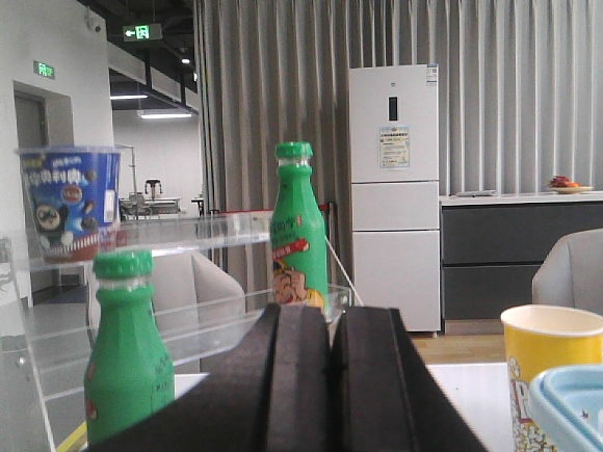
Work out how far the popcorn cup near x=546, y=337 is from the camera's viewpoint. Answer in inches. 22.5 inches.
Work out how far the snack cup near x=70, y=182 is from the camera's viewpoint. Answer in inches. 18.9 inches.
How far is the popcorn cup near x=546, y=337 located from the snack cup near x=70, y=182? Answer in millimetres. 519 millimetres.
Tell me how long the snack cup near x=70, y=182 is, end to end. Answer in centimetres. 10.8 centimetres.
